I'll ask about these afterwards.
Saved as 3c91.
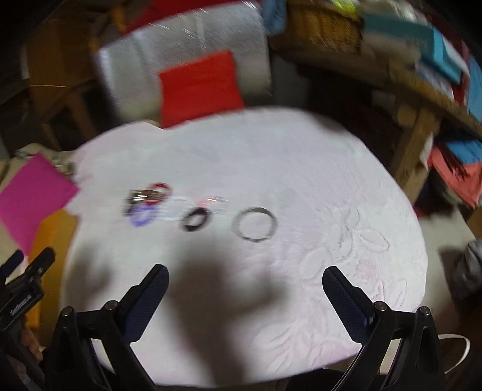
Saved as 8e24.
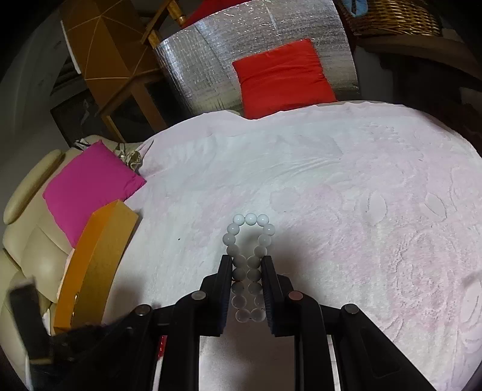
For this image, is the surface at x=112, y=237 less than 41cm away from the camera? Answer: Yep.
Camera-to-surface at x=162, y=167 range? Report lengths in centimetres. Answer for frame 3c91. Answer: 42.7cm.
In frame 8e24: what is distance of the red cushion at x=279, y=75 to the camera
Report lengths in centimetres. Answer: 62.4cm.
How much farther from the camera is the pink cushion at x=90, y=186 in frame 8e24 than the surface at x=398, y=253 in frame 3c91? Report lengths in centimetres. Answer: 27.4cm.
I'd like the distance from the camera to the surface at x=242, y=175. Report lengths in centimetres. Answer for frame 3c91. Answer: 36.3cm.
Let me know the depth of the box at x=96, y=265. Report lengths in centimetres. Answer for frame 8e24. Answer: 24.8cm.
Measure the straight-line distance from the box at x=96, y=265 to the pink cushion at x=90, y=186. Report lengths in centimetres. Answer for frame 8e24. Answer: 41.7cm.
